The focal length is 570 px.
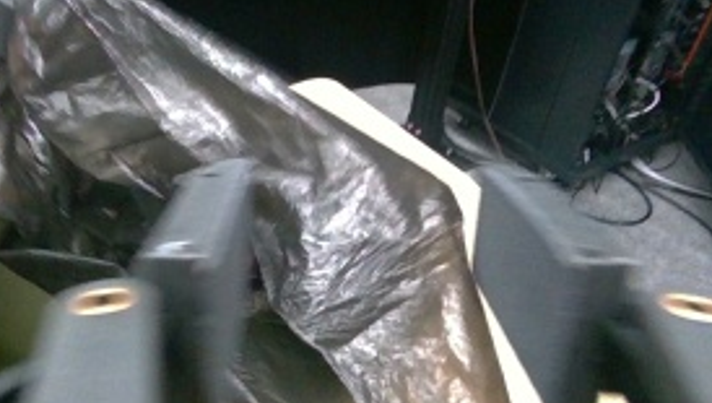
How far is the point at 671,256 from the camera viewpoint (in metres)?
1.694

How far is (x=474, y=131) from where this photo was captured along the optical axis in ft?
6.204

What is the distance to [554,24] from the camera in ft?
5.197

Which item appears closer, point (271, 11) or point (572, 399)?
point (572, 399)

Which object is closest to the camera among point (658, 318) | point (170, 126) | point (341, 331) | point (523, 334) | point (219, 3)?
point (658, 318)

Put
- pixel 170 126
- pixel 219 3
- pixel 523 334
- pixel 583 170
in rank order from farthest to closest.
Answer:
pixel 583 170
pixel 219 3
pixel 170 126
pixel 523 334

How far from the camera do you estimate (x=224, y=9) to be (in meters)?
1.311

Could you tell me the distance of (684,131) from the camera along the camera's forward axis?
2040 millimetres

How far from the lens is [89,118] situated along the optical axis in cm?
15.4

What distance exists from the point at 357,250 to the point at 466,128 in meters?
1.829

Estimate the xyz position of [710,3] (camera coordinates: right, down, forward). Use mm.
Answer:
(1104, -620, 1817)

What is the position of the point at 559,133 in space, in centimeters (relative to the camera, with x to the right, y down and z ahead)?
(61.0, -20.7, 175.0)

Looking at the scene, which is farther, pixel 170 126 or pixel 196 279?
pixel 170 126

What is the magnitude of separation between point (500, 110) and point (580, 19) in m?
0.363

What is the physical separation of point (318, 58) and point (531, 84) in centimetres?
64.3

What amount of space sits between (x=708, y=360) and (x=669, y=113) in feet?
7.267

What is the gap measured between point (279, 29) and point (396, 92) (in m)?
0.582

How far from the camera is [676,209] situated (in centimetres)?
188.5

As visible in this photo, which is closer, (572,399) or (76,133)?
(572,399)

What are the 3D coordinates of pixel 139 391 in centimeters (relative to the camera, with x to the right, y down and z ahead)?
(-2.0, 1.7, 5.1)

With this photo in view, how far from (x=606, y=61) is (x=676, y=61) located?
1.582 ft

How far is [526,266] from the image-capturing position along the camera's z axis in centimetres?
8.4

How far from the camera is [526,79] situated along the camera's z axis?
1708mm
